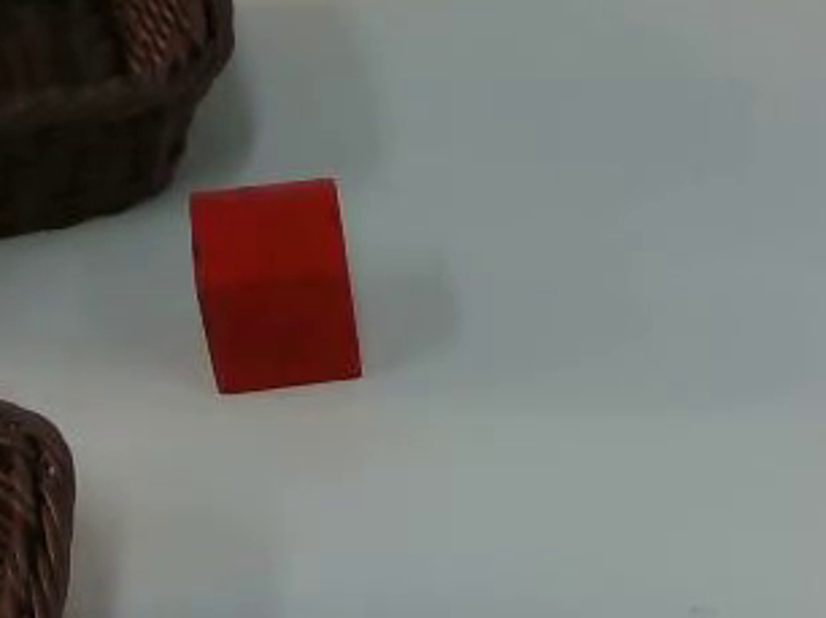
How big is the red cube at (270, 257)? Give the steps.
True size ≈ 6.5 cm
Endpoints: (261, 188), (287, 383)
Apparent size = √((287 − 261)² + (383 − 188)²) = 197 px
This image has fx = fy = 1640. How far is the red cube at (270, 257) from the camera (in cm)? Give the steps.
Distance = focal length × true size / apparent size = 1640 × 6.5 / 197 = 54.1 cm
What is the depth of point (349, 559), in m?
0.51
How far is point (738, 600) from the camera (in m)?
0.49
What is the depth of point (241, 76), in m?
0.68
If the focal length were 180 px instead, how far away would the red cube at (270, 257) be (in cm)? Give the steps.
Distance = focal length × true size / apparent size = 180 × 6.5 / 197 = 5.9 cm
